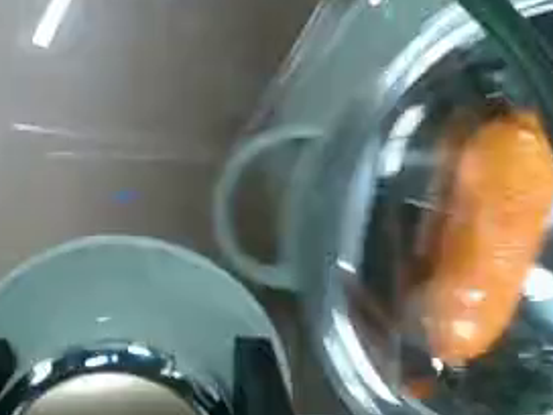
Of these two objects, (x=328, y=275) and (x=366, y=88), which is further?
(x=328, y=275)

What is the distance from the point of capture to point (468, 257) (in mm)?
380

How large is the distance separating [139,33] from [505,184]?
18.0 cm

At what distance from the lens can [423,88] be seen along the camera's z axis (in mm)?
341

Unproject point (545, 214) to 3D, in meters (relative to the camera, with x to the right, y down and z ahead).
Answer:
(0.118, 0.002, 0.372)

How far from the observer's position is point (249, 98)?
0.393m

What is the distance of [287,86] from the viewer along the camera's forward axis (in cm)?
36.1

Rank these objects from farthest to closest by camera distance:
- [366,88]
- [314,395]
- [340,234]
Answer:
[314,395]
[340,234]
[366,88]

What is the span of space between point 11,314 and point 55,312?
10mm

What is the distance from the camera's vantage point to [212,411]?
13.3cm

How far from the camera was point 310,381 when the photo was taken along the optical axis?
1.336ft

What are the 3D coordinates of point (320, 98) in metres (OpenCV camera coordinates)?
(0.018, -0.047, 0.342)

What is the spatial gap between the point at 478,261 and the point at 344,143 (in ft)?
0.302

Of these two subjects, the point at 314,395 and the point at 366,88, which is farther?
the point at 314,395

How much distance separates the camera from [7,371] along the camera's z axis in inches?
5.51

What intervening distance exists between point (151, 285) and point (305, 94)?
21.1 centimetres

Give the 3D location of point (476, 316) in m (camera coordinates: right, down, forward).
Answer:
(0.090, 0.049, 0.386)

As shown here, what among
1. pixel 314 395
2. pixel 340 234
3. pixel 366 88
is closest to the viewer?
pixel 366 88

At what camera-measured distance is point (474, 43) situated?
0.994 ft

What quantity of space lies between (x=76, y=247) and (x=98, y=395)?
0.129 feet

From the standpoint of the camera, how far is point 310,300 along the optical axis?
0.358 metres

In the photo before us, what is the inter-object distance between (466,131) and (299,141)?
72 mm

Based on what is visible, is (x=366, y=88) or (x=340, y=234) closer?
(x=366, y=88)
